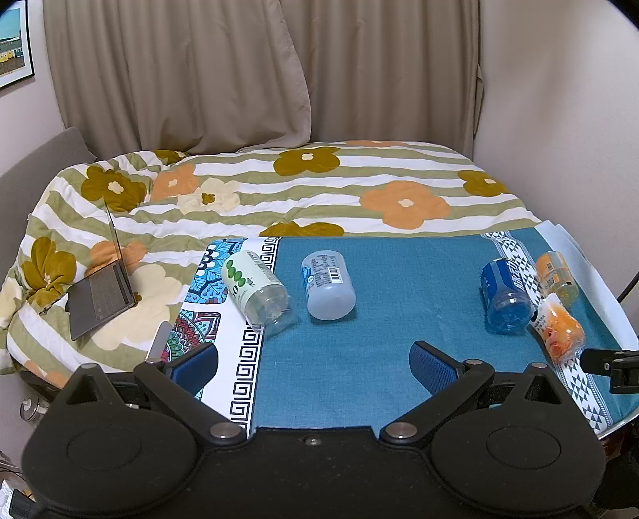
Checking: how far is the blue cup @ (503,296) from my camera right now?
31.7cm.
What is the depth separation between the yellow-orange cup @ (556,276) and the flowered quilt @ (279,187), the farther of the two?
68.8cm.
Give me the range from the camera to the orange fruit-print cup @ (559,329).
27.7cm.
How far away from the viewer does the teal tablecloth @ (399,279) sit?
42.6cm.
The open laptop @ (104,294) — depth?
68.3cm.
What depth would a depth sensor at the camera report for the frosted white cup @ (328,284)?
34.8cm.
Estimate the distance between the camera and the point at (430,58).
110.3cm.
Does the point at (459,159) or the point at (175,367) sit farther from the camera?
The point at (459,159).
